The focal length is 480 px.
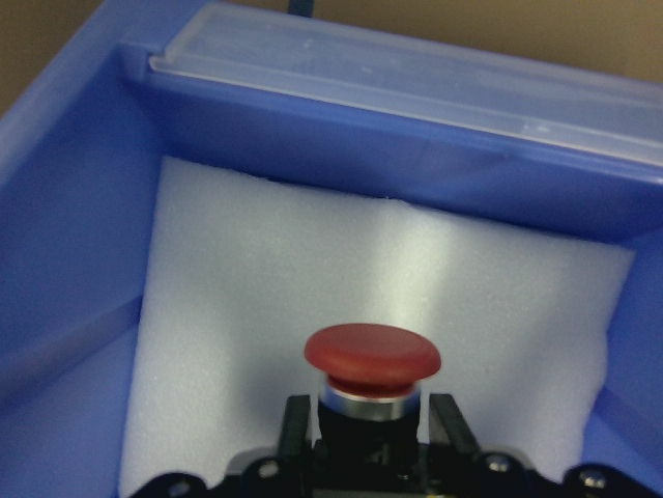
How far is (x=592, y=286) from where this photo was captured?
0.574 ft

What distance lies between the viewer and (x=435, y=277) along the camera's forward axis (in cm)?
17.7

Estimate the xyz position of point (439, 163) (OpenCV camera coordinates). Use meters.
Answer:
(0.033, -0.026, 0.149)

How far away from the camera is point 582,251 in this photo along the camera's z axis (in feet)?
0.569

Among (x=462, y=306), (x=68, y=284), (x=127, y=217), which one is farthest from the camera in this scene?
(x=462, y=306)

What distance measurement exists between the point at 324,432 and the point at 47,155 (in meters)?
0.103

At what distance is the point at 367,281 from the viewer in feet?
0.583

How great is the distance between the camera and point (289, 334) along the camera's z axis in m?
0.182

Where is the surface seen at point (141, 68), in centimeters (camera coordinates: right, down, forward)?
(-5.3, -4.9, 13.2)

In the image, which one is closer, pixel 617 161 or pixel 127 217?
pixel 617 161

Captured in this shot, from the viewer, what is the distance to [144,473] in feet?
0.628

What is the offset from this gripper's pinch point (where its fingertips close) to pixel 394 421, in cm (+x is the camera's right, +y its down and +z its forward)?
(0.5, -0.9, -2.4)

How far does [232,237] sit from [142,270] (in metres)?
0.035

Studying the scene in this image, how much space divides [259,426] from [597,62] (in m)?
0.197

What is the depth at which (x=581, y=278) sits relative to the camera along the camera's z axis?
17.5 cm

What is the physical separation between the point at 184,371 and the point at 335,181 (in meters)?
0.093

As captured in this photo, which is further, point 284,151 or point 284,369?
point 284,369

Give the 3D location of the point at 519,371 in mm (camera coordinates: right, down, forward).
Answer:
(70, 46, 181)

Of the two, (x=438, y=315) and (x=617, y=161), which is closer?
(x=617, y=161)

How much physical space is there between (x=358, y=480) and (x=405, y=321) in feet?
0.216

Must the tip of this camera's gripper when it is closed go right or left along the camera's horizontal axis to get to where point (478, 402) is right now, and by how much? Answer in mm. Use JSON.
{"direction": "right", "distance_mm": 43}

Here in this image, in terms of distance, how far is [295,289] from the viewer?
17.9cm

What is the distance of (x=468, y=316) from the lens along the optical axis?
0.586ft

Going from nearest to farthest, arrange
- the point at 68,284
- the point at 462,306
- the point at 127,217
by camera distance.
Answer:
the point at 68,284
the point at 127,217
the point at 462,306

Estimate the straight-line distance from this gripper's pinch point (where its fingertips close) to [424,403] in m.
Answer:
0.032

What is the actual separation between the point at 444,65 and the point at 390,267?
7.1cm

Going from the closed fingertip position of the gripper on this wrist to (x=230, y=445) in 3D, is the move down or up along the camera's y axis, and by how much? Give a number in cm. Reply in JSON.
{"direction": "down", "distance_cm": 2.0}
